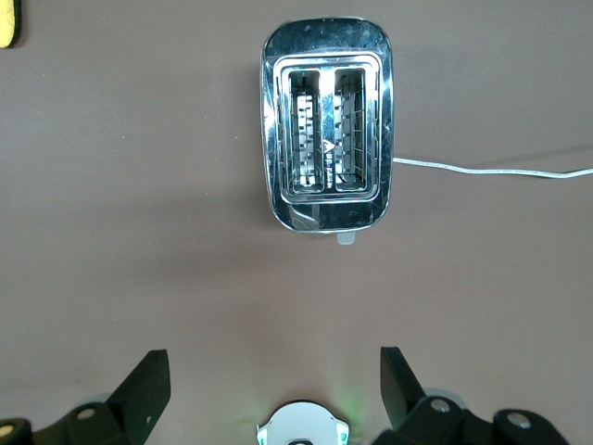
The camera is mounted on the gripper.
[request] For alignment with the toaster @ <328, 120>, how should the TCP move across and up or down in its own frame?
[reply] right: 0.047 m and up: 0.148 m
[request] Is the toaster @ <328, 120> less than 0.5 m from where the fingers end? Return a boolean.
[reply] true
